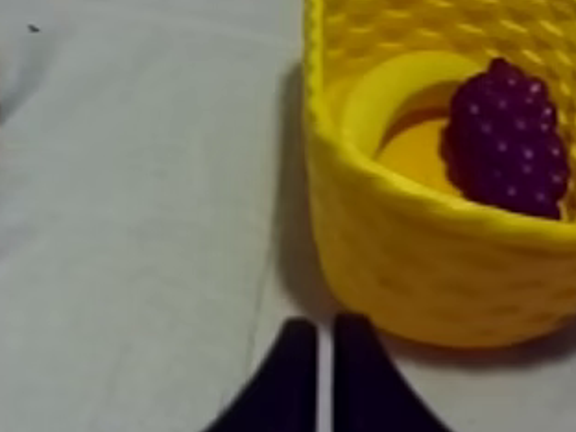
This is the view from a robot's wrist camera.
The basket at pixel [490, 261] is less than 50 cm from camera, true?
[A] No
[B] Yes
[B] Yes

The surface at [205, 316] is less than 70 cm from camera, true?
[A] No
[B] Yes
[B] Yes

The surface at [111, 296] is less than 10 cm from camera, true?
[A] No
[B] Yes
[A] No

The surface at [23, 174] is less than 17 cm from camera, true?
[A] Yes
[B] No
[B] No

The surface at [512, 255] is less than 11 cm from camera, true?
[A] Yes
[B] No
[B] No

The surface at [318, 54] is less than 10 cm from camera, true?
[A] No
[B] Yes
[A] No

